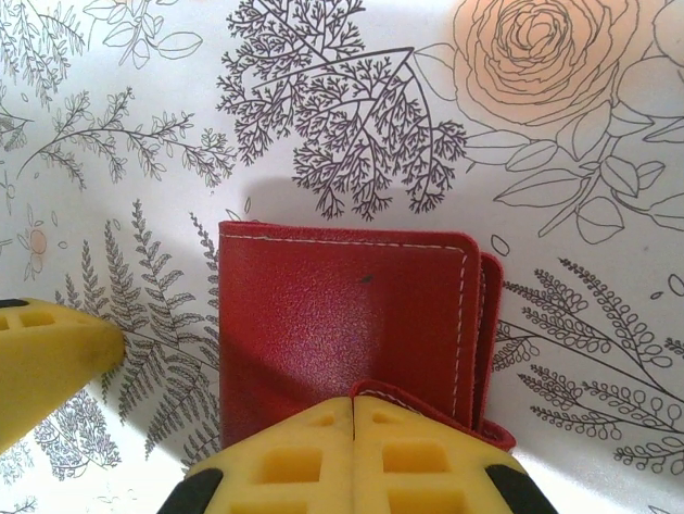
Pixel (349, 255) lies at roughly ten centimetres from the camera.
Comparing how far pixel (405, 38) and pixel (84, 138) are from the camera, the farther is pixel (84, 138).
The estimated depth of pixel (280, 276) from the camera is eleven centimetres.
The estimated distance from pixel (280, 276) to pixel (84, 138) is twelve centimetres.
Looking at pixel (267, 435) and pixel (384, 264), the camera sits closer to pixel (267, 435).
